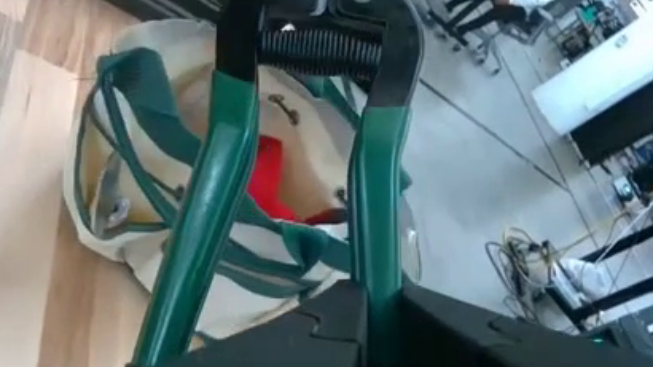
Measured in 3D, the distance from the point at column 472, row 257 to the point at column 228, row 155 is 117.8 inches.
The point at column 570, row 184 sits 192.2 inches from the camera.
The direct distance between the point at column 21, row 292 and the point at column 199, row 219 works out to 9.6 inches.
